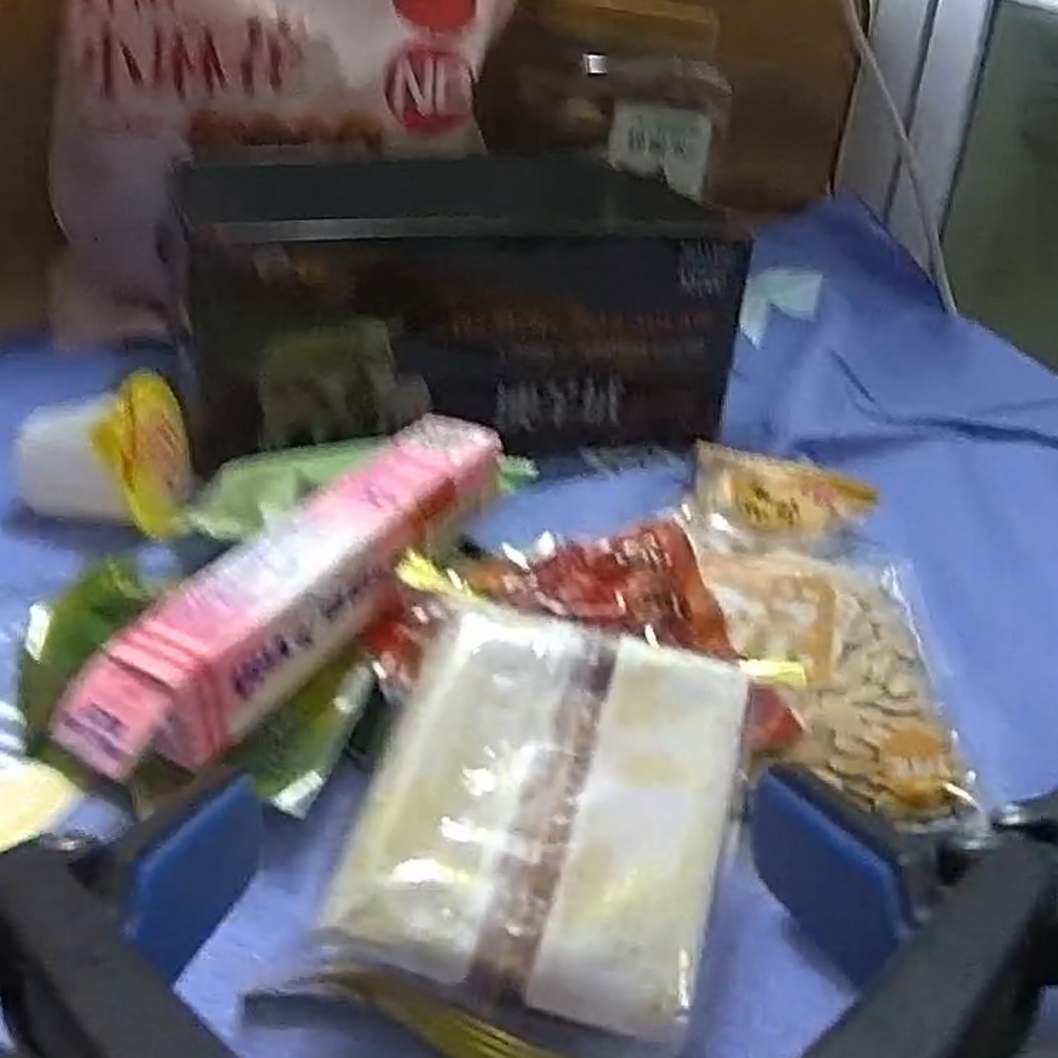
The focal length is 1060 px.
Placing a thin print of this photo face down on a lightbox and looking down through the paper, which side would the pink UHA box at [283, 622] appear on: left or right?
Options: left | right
right
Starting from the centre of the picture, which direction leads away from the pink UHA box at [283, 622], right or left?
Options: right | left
right
